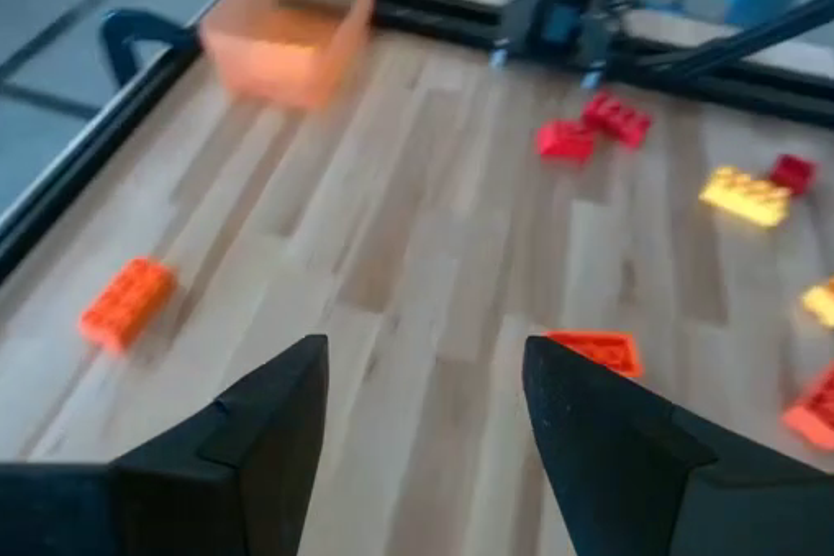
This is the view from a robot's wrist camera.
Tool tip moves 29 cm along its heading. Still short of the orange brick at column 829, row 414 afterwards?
no
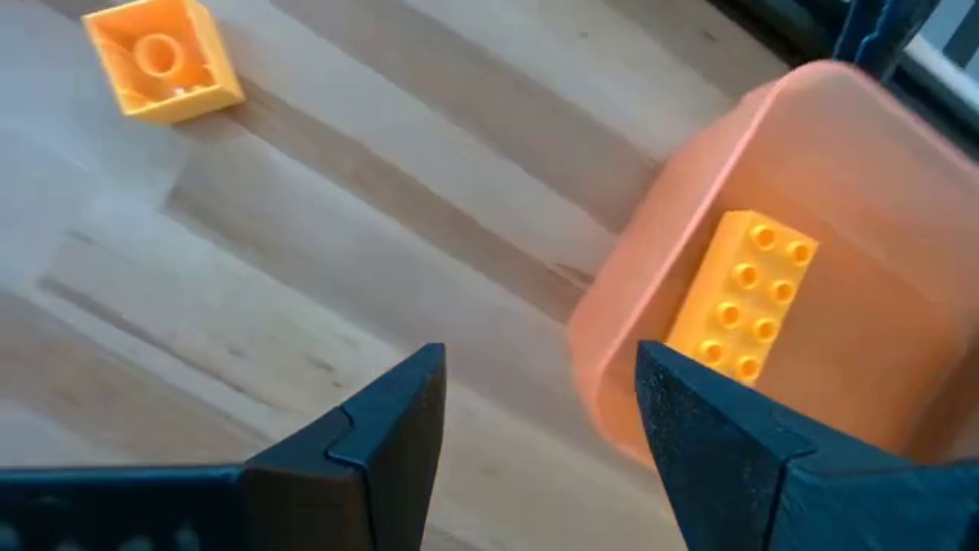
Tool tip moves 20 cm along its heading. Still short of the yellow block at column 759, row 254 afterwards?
no
